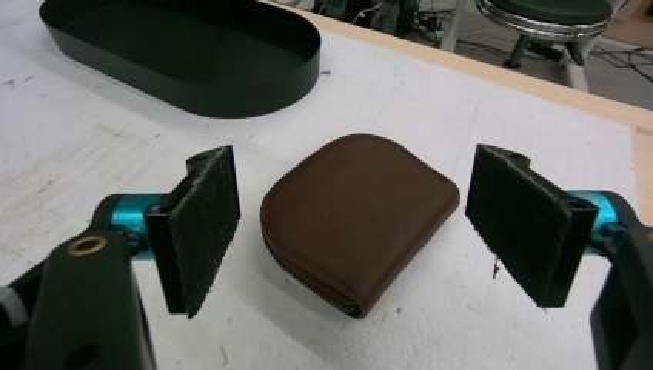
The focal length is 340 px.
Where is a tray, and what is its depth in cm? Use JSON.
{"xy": [221, 57], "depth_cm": 33.2}
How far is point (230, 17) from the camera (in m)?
0.38
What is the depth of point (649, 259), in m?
0.06
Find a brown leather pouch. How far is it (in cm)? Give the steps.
Position in the image: (359, 205)
Edge pixels: (298, 166), (408, 260)
Size in pixels = √((408 − 298)² + (260 − 166)²) = 145 px
Physical size ≈ 8.2 cm
Depth = focal length × physical size / size in pixels = 340 × 8.2 / 145 = 19.2 cm
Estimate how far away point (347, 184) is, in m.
0.19
